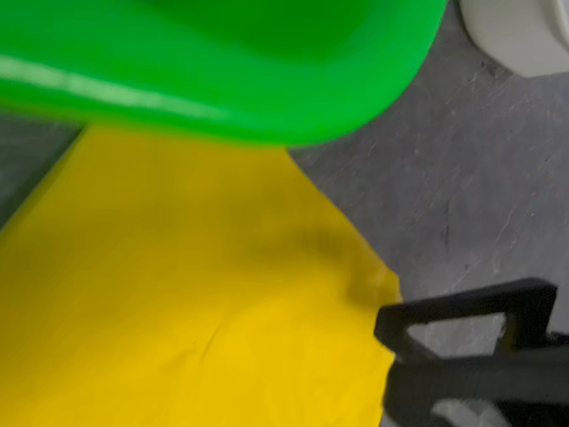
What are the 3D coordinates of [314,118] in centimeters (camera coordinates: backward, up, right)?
(-7.9, 1.5, 0.5)

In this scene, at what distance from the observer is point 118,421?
0.146m

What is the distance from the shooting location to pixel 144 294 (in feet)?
0.505

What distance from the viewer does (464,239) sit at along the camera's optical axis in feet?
1.047

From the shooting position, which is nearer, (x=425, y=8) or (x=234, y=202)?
(x=425, y=8)

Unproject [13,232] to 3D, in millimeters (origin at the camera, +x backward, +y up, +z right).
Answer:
(-129, -5, -79)

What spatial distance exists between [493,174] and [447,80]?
0.094 m

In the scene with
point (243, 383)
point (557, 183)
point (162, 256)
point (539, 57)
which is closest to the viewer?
point (162, 256)

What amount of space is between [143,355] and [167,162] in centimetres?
6.5

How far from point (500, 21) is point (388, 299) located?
19.3 centimetres

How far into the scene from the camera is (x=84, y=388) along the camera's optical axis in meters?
0.139

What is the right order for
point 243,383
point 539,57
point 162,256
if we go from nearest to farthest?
point 162,256
point 243,383
point 539,57

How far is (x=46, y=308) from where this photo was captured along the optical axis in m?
0.133

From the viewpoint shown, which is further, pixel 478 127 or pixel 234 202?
pixel 478 127

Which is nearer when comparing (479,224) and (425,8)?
(425,8)

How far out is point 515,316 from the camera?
0.627ft

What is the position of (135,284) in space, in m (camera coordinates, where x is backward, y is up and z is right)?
(-0.152, -0.023, -0.051)

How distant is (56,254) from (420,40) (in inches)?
4.61

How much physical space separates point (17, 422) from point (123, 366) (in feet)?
0.107

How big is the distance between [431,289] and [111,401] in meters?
0.211

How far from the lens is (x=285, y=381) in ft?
0.639

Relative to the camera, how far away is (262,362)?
0.187 m

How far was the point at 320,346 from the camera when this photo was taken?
211 mm
